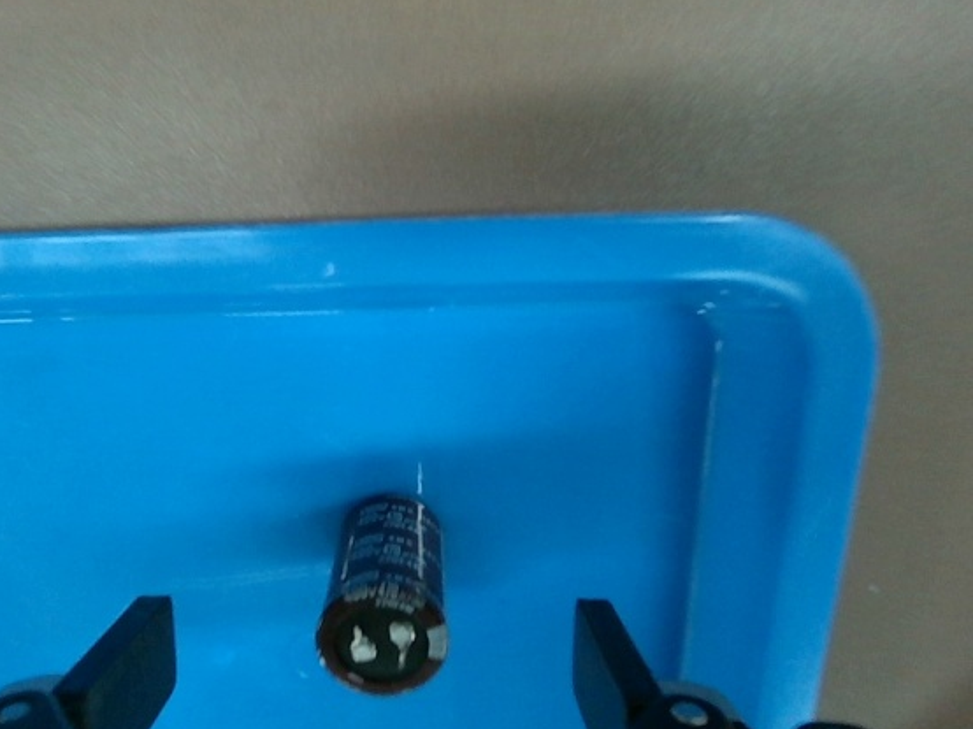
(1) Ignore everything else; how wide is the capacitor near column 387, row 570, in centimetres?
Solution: 2.7 centimetres.
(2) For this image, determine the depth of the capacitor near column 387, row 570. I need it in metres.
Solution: 0.158 metres.
